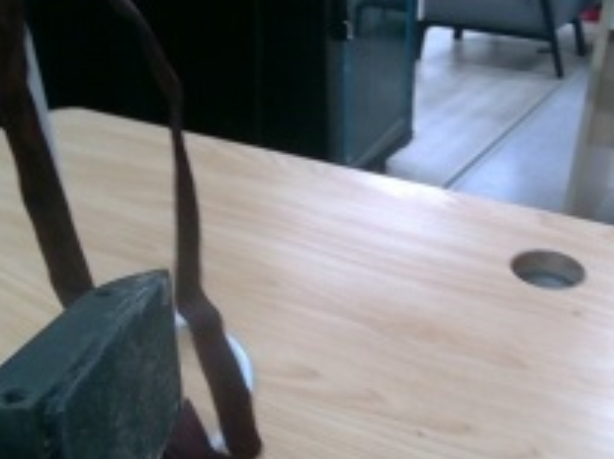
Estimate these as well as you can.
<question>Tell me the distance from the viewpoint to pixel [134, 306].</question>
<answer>Around 0.088 m.</answer>
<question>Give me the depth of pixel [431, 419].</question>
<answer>Around 0.303 m.</answer>
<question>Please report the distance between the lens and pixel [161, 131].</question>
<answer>Around 0.667 m.</answer>
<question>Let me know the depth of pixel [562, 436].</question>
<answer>Around 0.287 m.</answer>
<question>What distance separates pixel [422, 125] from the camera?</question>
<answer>Around 2.556 m.</answer>
